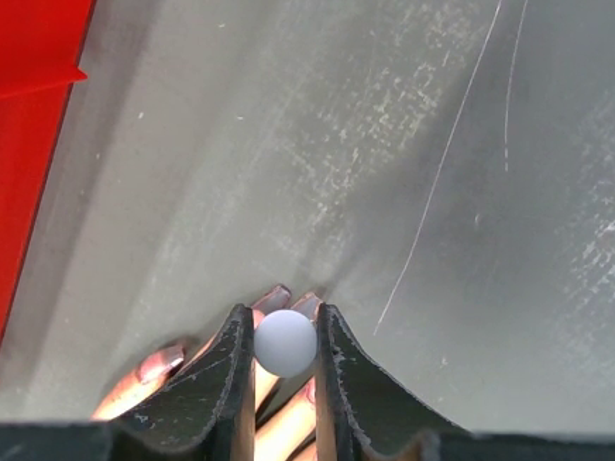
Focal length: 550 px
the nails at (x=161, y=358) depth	22.5 centimetres
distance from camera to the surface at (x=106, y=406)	24.0 centimetres
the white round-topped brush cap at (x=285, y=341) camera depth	13.1 centimetres
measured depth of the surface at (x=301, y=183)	18.2 centimetres
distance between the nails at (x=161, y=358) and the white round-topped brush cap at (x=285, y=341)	11.2 centimetres
